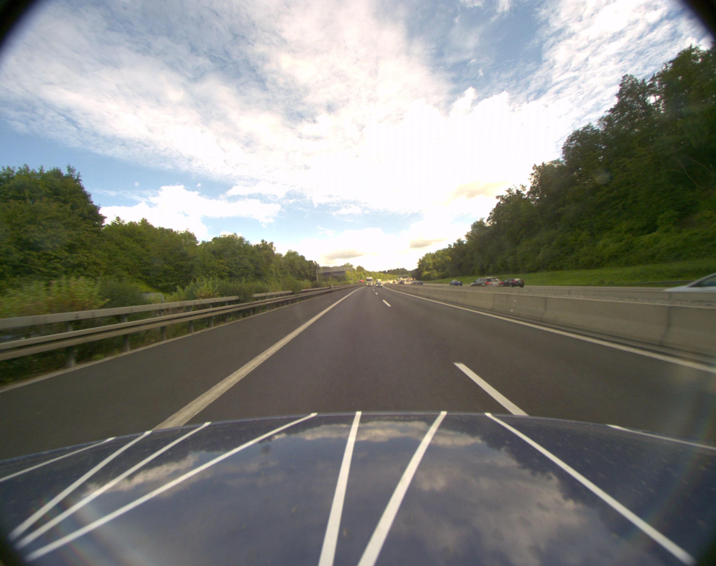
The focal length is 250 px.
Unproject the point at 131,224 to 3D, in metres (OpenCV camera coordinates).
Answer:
(-35.26, -9.44, 38.90)

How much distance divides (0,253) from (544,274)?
7274cm

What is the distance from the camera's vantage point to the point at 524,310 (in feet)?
32.7

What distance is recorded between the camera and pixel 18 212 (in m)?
22.6

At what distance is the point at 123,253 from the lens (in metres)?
34.3

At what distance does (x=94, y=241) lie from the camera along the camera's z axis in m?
27.2

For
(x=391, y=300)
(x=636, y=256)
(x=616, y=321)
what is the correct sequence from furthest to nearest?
(x=636, y=256), (x=391, y=300), (x=616, y=321)

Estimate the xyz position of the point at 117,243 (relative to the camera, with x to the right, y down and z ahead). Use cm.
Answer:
(-3369, -589, 3503)

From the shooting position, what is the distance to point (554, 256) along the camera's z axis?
58.0m

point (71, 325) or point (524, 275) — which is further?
point (524, 275)

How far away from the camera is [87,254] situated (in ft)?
84.4

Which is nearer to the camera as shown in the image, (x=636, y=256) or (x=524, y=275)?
(x=636, y=256)

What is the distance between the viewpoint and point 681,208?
43853mm

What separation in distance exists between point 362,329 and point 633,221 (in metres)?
61.5

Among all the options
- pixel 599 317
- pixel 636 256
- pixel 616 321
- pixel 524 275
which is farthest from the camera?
pixel 524 275

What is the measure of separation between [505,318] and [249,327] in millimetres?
10688

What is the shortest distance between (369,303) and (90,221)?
3490 centimetres

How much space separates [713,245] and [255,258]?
77.0m

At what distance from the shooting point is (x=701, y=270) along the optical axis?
25956mm

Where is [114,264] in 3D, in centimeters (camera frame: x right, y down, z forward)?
(-3088, -266, 3172)

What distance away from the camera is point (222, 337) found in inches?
333

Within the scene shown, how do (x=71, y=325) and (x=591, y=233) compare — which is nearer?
(x=71, y=325)

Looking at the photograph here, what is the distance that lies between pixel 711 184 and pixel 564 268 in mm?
22900
